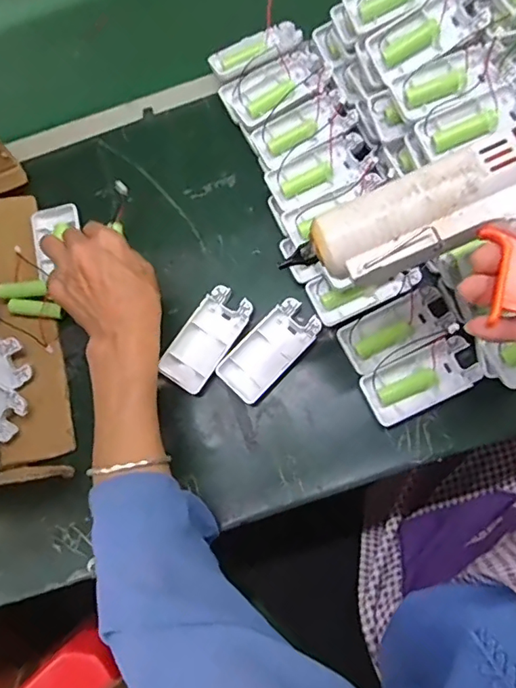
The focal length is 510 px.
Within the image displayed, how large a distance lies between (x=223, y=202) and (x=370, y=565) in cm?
41.9

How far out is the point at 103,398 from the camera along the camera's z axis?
1.220 feet

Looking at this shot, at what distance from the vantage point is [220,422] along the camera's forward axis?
0.437 m

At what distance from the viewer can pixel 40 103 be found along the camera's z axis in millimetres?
652

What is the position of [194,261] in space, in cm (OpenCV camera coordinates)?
(-6.0, -7.9, 48.4)

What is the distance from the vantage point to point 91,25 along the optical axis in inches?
23.95

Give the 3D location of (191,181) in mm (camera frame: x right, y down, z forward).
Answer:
(-66, -161, 503)

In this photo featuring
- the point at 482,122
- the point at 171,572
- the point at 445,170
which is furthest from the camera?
the point at 482,122

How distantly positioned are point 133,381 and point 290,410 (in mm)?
139

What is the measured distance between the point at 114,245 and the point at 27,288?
134 millimetres

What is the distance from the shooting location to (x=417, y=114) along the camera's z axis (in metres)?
0.405

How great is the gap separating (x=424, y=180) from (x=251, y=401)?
23.2 centimetres

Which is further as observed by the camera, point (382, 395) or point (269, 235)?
point (269, 235)

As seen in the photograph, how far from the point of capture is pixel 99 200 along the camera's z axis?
508mm

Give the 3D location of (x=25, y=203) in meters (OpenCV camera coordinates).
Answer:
(-0.236, -0.143, 0.515)

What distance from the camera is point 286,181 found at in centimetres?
46.6

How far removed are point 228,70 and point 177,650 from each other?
0.505 m

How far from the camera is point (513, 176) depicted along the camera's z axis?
265 millimetres

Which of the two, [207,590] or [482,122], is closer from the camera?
[207,590]

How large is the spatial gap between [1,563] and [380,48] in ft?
1.775

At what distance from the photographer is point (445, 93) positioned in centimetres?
41.0

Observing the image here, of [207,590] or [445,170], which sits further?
[207,590]

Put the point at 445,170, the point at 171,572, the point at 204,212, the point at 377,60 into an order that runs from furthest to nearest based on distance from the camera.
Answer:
the point at 204,212 → the point at 377,60 → the point at 171,572 → the point at 445,170
